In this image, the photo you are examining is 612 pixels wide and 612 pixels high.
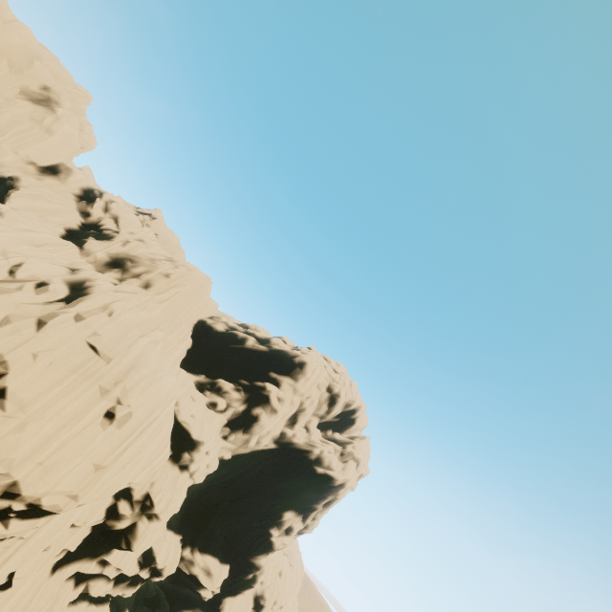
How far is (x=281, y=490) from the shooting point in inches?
1558

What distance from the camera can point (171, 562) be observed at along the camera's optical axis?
32.7 metres

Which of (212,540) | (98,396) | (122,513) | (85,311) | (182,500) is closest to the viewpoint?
(98,396)

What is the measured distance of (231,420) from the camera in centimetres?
3281

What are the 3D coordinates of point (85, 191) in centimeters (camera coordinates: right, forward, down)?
(-2649, 3678, -1374)

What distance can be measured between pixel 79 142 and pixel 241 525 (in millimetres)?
53901

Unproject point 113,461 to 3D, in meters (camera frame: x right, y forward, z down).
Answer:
(-11.70, 18.58, 9.43)

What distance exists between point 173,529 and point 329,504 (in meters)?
20.6

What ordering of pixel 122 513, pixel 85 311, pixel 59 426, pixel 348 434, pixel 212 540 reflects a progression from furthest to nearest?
pixel 348 434 > pixel 212 540 > pixel 122 513 > pixel 85 311 > pixel 59 426

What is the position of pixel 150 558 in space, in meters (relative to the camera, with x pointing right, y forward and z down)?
(-15.63, 30.78, 25.44)

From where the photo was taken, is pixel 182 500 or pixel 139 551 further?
pixel 182 500

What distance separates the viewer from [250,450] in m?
36.0

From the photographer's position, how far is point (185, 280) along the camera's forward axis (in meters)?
31.7

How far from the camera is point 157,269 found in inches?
1184

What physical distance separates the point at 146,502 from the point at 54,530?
23.3 ft

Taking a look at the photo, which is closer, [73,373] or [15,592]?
[73,373]

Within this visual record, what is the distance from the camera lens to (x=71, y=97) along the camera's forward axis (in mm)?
38750

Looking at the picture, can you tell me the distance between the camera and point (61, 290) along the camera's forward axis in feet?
66.8

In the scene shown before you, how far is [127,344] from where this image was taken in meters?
21.2

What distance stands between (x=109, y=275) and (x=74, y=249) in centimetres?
410

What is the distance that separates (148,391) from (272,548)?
3344 cm

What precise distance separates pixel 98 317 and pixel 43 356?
13.0 ft

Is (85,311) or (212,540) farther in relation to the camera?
(212,540)
